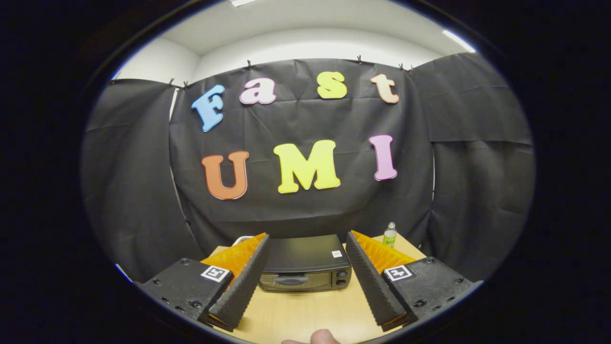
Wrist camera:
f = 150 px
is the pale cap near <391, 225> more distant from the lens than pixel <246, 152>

no

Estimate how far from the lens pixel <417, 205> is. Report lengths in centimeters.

89.6 centimeters

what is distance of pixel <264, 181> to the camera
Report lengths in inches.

33.1 inches

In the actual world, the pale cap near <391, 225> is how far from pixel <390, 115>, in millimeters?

790 millimeters

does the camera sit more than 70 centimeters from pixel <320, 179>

yes

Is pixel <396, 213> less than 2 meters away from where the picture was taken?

yes

